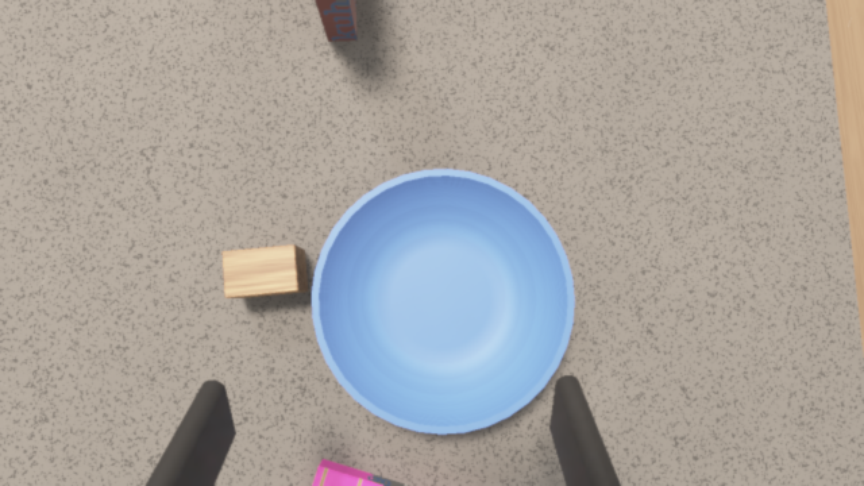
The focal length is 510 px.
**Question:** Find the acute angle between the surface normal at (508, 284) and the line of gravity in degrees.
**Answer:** approximately 21 degrees

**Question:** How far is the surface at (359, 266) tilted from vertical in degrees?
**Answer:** approximately 50 degrees

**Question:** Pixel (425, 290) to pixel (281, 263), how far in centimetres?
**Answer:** approximately 7 centimetres

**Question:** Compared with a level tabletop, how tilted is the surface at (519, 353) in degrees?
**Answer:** approximately 43 degrees

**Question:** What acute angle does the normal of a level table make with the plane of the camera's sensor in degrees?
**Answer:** approximately 83 degrees

